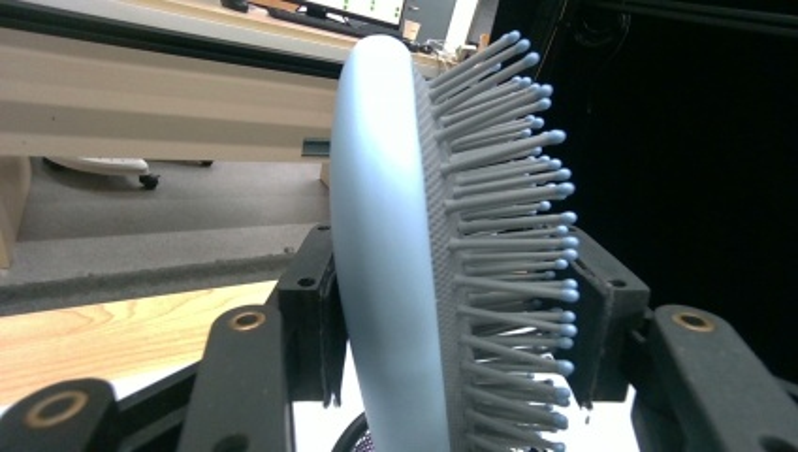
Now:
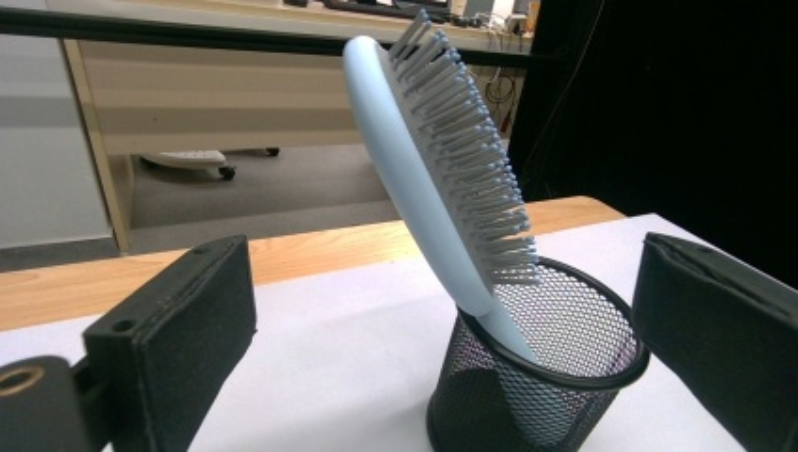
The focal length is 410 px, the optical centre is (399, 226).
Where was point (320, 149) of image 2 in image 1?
[259, 163]
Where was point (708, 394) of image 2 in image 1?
on the gripper
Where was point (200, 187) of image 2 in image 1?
[114, 196]
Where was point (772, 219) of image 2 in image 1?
[696, 269]
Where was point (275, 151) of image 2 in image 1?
[208, 162]
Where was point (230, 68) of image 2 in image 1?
[153, 70]
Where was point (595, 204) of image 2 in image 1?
hidden
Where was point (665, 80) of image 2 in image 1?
[604, 125]
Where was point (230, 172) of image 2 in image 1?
[153, 181]
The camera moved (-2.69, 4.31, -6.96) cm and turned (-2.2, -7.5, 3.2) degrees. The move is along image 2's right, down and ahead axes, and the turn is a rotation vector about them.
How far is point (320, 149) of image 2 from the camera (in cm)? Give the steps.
Match in image 1: (259, 163)
Lens distortion: small
With the camera's turn undone = (259, 163) rotated by (2.2, 7.5, -3.2) degrees = (312, 156)
Shift in x = 312 − 320 = -8 px, too small to triangulate
Depth ≈ 221.5 cm
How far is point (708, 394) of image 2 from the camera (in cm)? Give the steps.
Match in image 1: it moves with the camera, so can't triangulate
Depth ≈ 7.5 cm
